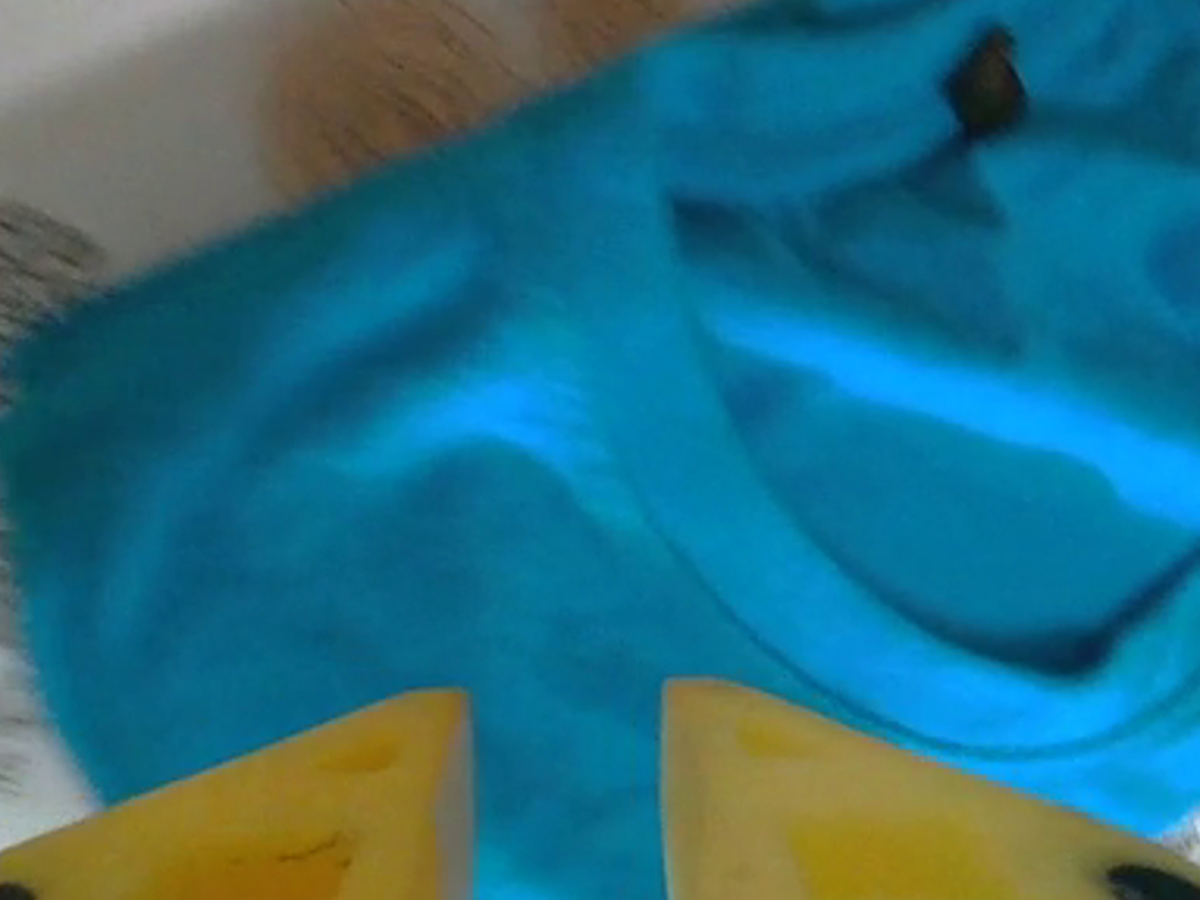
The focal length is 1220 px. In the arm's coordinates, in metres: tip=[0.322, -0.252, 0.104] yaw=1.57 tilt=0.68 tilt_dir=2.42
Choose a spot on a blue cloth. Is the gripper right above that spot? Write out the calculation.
Blue cloth: at (1041, 453)
Spot straight below the gripper: (362, 624)
Gap right in the image: about 0.099 m
Gap up in the image: about 0.014 m
Image right, in the arm's axes = (cos(yaw), sin(yaw)) = (cos(1.57), sin(1.57)) = (0.001, 1.000)
Image up, in the arm's axes = (-sin(yaw), cos(yaw)) = (-1.000, 0.001)
Move = gap right * image right + gap up * image up = 0.099 * (0.001, 1.000) + 0.014 * (-1.000, 0.001) = (-0.014, 0.099) m
Target = tip + move = (0.322, -0.252) + (-0.014, 0.099) = (0.308, -0.153) m
Distance to move = sqrt((-0.014)^2 + 0.099^2) = 0.100 m
Lined up (within 0.02 m)? 0.100 >= 0.02, so no
